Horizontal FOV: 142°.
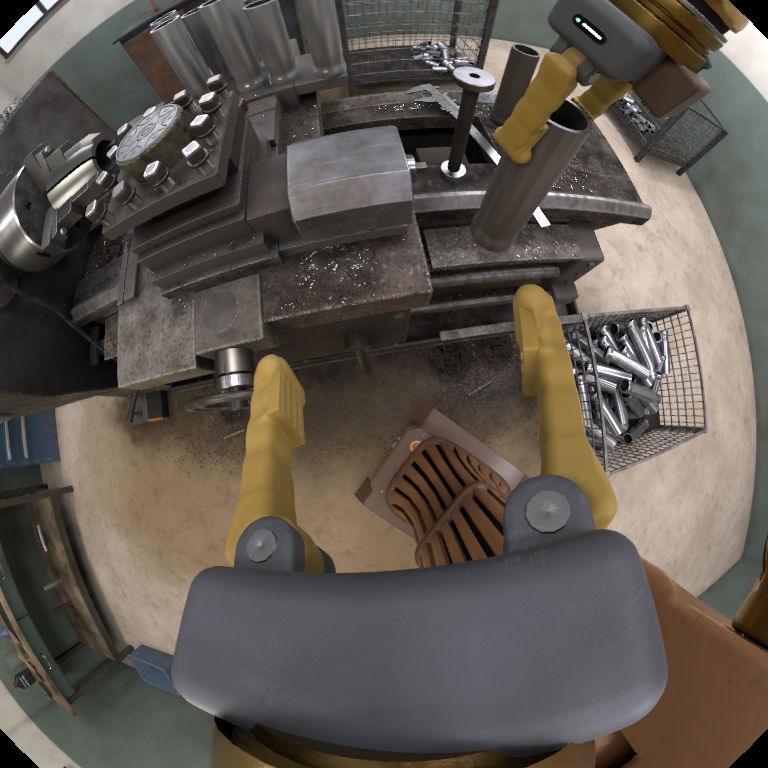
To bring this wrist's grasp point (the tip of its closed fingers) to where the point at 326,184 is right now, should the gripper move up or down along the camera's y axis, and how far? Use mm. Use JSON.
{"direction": "up", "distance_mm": 171}

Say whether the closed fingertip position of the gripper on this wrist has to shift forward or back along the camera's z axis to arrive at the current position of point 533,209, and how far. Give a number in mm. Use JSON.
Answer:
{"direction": "forward", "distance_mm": 88}

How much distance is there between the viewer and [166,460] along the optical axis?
4.254 ft

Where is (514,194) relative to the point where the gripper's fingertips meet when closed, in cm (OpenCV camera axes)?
(10.0, -13.8, 7.2)

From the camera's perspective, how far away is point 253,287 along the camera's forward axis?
13.39 inches

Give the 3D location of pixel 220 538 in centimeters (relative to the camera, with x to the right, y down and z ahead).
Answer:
(-81.0, 76.5, 126.2)

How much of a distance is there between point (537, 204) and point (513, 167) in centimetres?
4.8

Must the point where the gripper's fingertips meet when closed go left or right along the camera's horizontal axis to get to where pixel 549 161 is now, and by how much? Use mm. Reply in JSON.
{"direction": "right", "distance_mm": 108}

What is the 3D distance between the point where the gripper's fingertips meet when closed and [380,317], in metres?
0.31

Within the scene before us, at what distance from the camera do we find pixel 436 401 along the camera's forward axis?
127.4 centimetres

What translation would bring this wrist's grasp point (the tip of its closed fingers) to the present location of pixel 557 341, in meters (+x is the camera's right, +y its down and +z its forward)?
(0.050, 0.003, -0.045)

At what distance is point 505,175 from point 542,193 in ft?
0.11

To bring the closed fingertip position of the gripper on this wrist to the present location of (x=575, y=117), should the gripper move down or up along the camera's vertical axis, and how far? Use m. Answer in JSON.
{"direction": "up", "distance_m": 0.172}

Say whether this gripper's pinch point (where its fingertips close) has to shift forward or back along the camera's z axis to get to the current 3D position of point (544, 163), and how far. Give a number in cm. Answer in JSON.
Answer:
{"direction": "forward", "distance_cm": 2.5}

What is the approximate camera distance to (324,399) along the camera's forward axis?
129.0 cm

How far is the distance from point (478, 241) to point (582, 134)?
0.18 m

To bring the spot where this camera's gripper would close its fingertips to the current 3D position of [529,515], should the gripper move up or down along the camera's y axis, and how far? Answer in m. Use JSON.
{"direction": "down", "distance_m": 0.042}

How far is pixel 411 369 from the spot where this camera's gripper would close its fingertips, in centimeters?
115.7

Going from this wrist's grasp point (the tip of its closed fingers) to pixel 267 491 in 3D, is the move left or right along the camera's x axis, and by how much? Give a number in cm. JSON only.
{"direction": "left", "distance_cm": 4.0}

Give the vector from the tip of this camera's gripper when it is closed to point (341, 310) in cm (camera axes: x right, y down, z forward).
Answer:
(-5.6, -6.9, 22.1)
